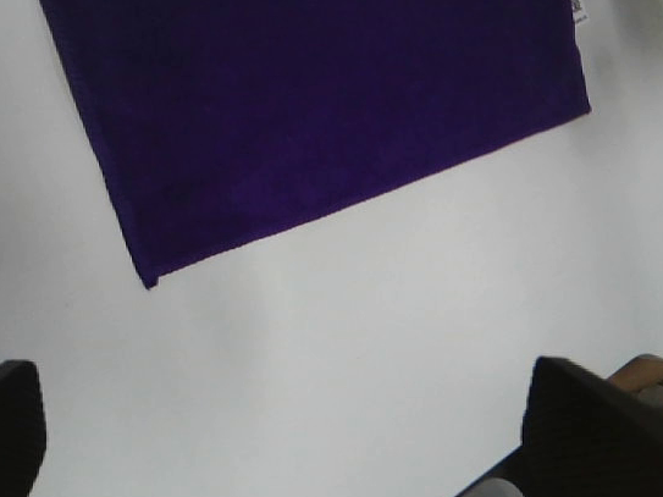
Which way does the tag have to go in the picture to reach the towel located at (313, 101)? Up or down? Down.
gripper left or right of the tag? Left.
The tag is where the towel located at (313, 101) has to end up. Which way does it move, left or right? Right.
